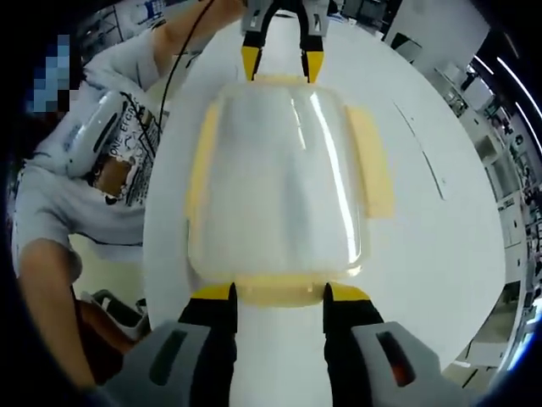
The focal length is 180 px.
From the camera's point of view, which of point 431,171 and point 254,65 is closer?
point 254,65

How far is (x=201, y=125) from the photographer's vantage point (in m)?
0.277

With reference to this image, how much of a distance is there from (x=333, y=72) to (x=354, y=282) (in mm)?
520

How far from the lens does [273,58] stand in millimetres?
386

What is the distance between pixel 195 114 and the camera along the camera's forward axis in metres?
0.285

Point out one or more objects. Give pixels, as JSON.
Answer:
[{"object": "long-side latches", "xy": [373, 161]}]

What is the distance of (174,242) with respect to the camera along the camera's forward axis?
0.209 metres

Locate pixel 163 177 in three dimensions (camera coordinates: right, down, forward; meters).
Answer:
(-0.186, -0.047, 0.237)

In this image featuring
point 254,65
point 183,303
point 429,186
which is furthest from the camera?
point 429,186

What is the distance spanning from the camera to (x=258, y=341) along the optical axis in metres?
0.179

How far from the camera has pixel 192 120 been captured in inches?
10.99

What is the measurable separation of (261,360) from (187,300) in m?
0.125

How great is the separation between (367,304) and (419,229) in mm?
272

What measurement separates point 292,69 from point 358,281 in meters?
0.492

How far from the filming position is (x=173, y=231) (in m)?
0.213

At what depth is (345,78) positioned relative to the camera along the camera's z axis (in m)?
0.384

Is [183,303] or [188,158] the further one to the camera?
[188,158]

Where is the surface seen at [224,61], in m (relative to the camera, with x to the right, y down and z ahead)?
(-0.162, -0.421, 0.370)
